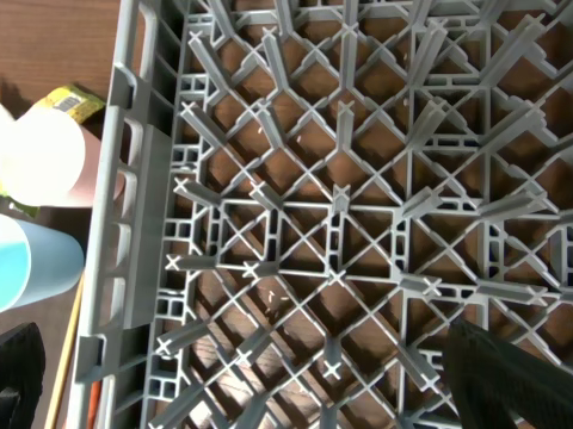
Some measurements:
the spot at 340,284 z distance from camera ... 31 centimetres
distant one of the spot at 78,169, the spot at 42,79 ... the spot at 42,79
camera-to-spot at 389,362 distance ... 30 centimetres
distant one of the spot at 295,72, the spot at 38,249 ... the spot at 295,72
